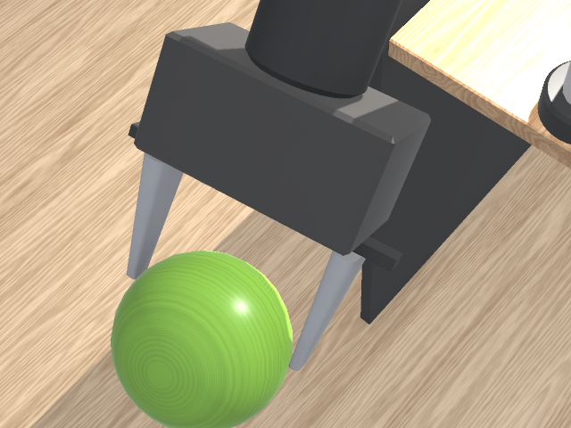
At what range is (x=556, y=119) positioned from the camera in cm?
85.3

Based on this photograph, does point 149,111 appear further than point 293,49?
Yes

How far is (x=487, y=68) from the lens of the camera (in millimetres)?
923

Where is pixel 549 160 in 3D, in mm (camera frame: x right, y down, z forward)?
(496, -100, 1719)

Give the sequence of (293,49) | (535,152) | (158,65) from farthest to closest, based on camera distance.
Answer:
(535,152)
(158,65)
(293,49)

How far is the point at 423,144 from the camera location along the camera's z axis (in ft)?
4.05

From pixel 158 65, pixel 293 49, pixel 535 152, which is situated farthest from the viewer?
pixel 535 152

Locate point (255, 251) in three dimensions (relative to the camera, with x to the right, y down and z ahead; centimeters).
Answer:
(-5.4, 6.9, 165.9)

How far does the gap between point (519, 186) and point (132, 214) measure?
0.72 metres

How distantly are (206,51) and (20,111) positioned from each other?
160.2 centimetres

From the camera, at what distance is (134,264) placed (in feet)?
1.32

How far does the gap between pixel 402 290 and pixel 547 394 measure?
296 mm

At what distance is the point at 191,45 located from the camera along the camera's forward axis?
343 mm

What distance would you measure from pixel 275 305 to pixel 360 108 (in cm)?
9.6

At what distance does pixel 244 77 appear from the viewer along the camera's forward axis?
0.34 metres

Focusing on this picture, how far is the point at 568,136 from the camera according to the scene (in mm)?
858

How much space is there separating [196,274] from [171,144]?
0.06 metres

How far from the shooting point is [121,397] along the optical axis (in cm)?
153.5

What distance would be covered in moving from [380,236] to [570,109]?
51.1 centimetres

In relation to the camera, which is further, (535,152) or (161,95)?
(535,152)

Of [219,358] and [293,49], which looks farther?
[219,358]

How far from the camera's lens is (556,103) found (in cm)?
85.3

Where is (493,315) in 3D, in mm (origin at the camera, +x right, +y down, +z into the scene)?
(358, 174, 1570)
